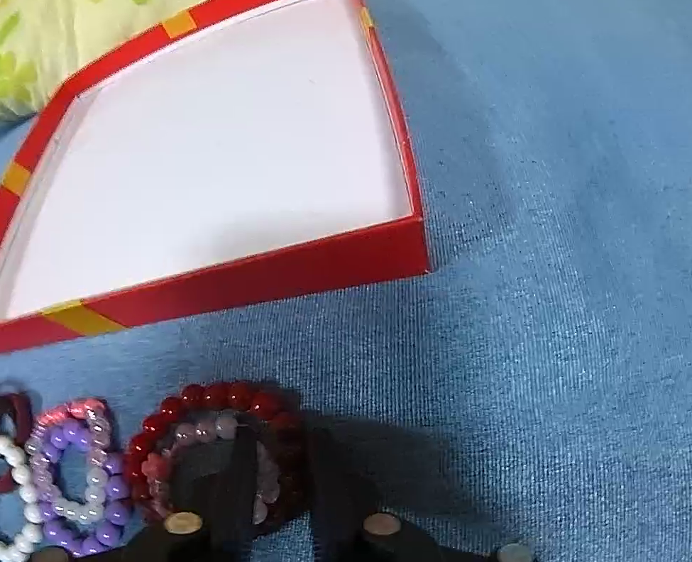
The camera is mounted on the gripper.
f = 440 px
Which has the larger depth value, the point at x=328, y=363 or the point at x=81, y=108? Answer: the point at x=81, y=108
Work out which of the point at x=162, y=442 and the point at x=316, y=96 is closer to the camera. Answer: the point at x=162, y=442
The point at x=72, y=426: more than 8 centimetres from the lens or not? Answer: yes
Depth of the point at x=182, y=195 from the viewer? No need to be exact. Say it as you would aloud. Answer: twenty centimetres
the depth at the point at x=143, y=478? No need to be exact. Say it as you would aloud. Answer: thirteen centimetres
